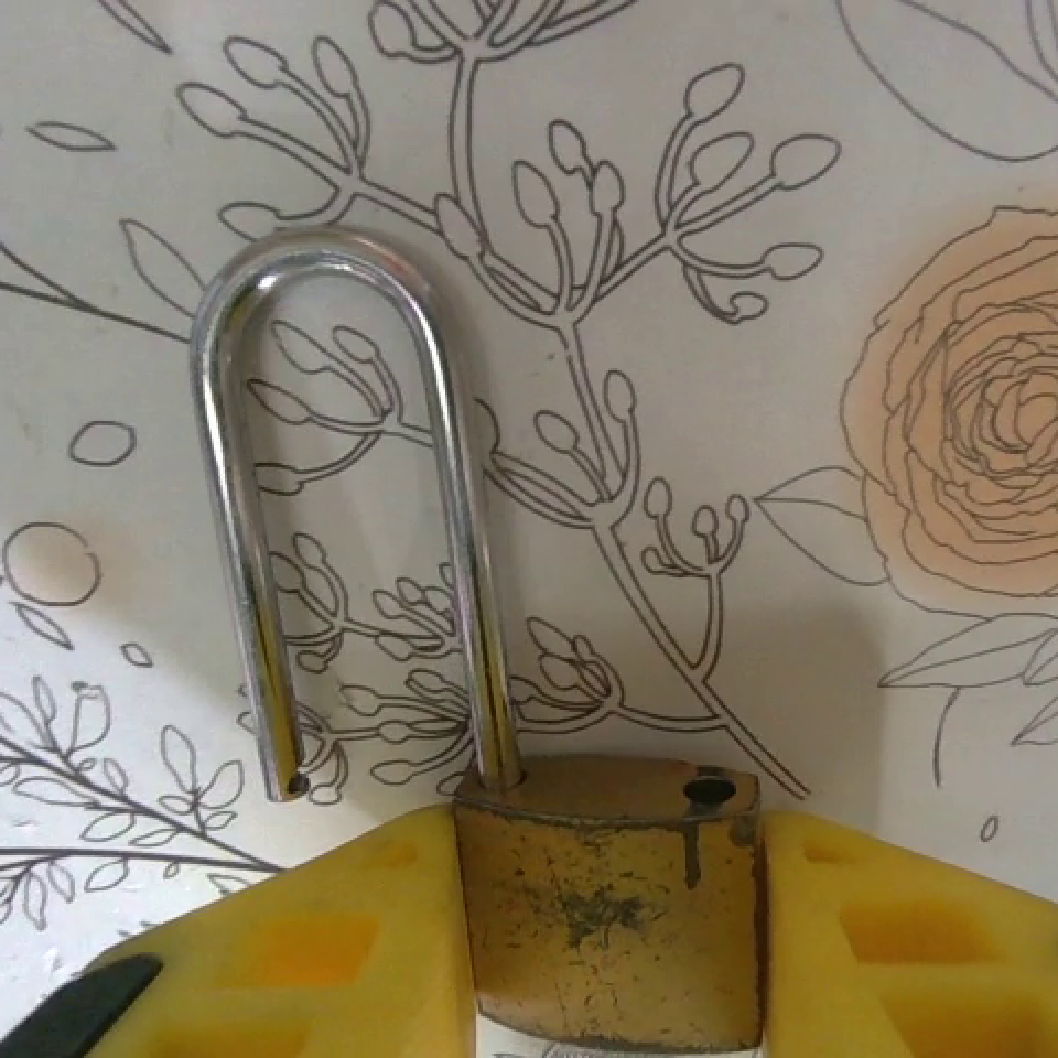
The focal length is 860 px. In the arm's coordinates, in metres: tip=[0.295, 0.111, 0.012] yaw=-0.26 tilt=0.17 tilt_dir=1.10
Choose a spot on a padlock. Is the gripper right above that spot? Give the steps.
Padlock: at (607, 902)
Where the gripper would land: (612, 856)
Offset right in the picture: about -0.002 m
Offset up in the picture: about 0.006 m, after correcting for the viewing angle (in raw pixels, the point is below the landing spot)
Picture right, in the arm's axes = (cos(yaw), sin(yaw)) = (cos(-0.26), sin(-0.26)) = (0.966, -0.257)
Picture up, in the arm's axes = (-sin(yaw), cos(yaw)) = (0.257, 0.966)
Move = offset right * picture right + offset up * picture up = -0.002 * (0.966, -0.257) + 0.006 * (0.257, 0.966) = (0.000, 0.006) m
Goal = tip + move = (0.295, 0.111) + (0.000, 0.006) = (0.295, 0.117) m
Length of the move = sqrt(0.000^2 + 0.006^2) = 0.006 m
Lined up (within 0.02 m)? 0.006 < 0.02, so yes
